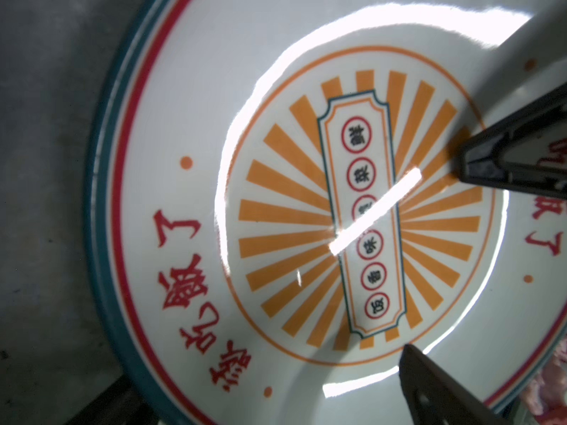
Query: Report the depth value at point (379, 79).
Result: About 9.7 centimeters
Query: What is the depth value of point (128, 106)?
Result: About 6.8 centimeters
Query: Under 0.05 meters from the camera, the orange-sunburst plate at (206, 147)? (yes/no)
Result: No
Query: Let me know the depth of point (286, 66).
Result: About 8.6 centimeters
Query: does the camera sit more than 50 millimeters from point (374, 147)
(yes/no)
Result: Yes
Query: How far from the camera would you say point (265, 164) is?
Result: About 9.1 centimeters
